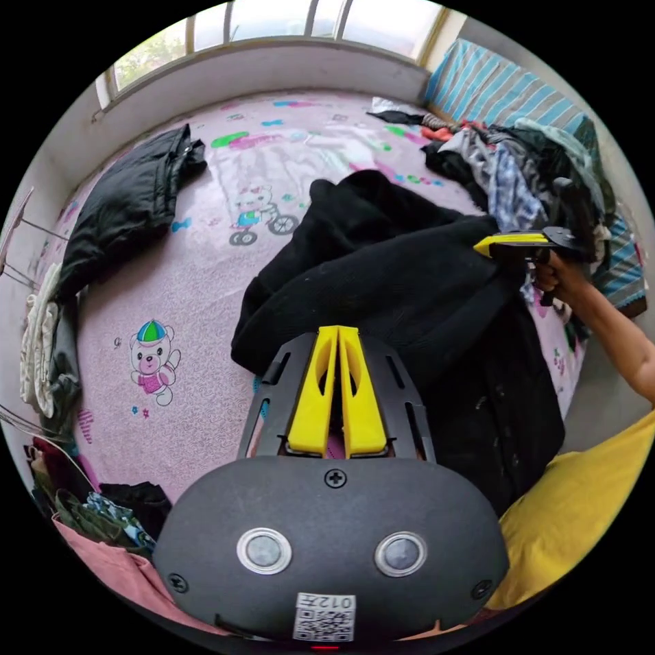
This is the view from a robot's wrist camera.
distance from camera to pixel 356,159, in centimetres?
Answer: The depth is 36.5 cm.
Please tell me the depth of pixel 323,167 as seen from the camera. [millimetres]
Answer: 340 mm from the camera.
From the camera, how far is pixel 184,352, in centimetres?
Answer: 21.4 cm from the camera.
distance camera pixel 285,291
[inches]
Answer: 6.6 in.
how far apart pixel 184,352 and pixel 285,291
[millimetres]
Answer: Estimated: 173 mm.
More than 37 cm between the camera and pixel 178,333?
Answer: no
